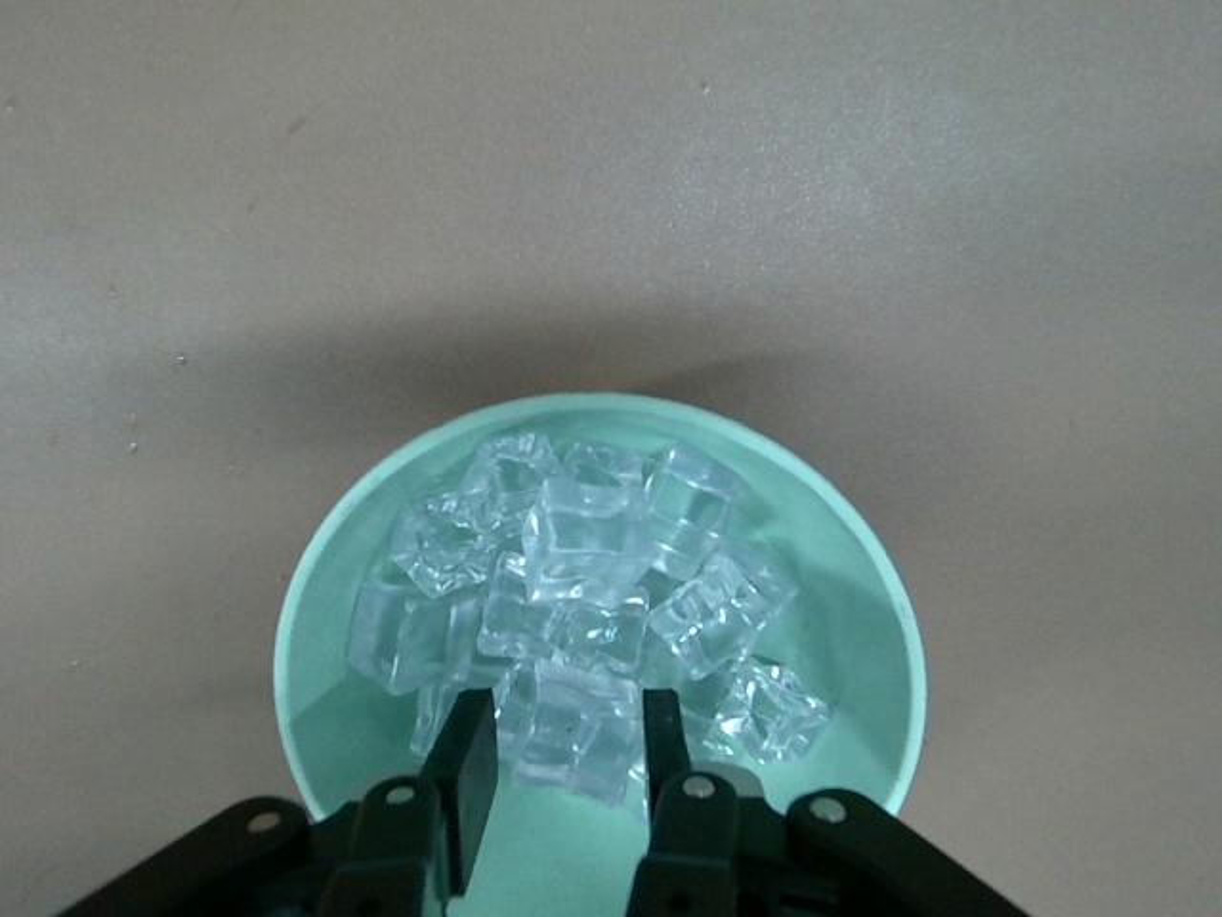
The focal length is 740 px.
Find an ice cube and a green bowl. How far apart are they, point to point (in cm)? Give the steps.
Ice cube: at (440, 545), depth ~ 17.3 cm
Green bowl: at (558, 854), depth ~ 18.9 cm
Gap across the image ~ 8.6 cm
Depth gap = 18.9 - 17.3 = 1.6 cm
Straight-line distance = sqrt(gap across the image**2 + depth gap**2) = sqrt(8.6**2 + 1.6**2) = 8.7 cm
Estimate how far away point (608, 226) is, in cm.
18.1
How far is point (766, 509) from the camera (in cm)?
17.5
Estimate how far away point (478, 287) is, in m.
0.186
